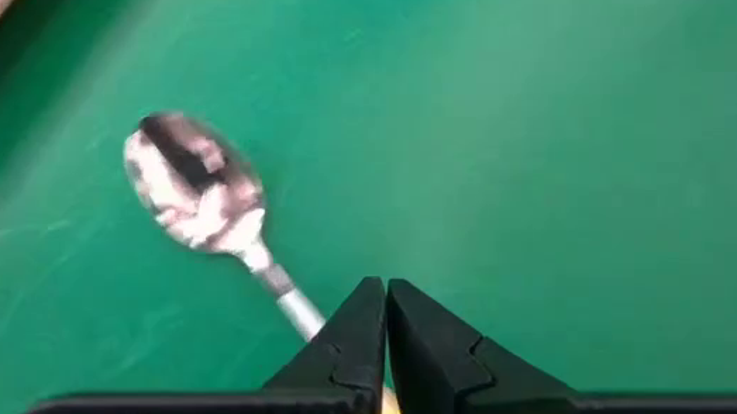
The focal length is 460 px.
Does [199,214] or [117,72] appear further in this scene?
[117,72]

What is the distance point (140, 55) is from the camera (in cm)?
18.2

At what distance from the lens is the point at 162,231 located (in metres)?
0.169

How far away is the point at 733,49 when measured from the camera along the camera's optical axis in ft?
0.634

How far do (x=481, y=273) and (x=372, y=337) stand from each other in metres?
0.105

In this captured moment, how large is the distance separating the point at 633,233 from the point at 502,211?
50 millimetres

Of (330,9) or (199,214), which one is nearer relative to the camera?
(199,214)

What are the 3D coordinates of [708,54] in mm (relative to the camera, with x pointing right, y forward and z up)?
(138, 192, 62)

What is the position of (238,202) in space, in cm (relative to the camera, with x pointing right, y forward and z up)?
(-4.7, 16.4, 0.2)

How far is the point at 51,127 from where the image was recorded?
0.175m

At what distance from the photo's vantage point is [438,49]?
0.187 meters

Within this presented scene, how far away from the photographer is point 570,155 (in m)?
0.181

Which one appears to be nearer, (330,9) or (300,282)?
(300,282)

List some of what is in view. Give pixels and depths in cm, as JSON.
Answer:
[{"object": "spoon", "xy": [197, 192], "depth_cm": 15.9}]

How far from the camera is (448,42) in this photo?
0.188 meters

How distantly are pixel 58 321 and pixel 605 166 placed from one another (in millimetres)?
215

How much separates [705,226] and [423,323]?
0.502ft

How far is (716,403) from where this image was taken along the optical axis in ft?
0.118
